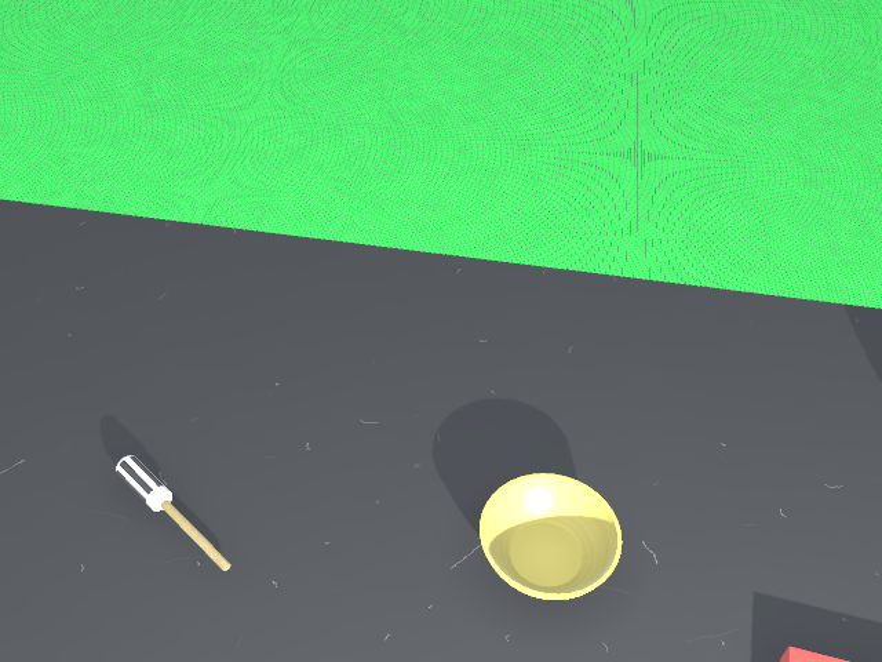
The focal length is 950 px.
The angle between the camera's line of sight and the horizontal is 47°.
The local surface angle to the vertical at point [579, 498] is 26°.
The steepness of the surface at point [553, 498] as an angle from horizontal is 55°.
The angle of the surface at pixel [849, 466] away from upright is 90°.
